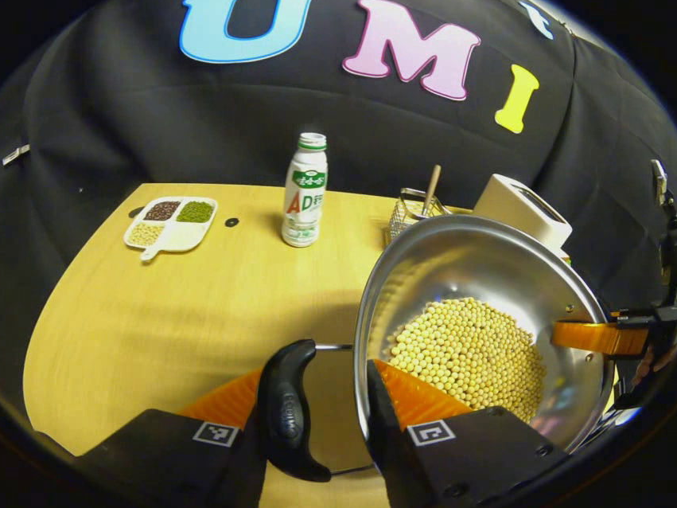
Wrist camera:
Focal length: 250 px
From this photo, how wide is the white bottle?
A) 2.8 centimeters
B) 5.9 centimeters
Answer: B
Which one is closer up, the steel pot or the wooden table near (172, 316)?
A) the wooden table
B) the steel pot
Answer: B
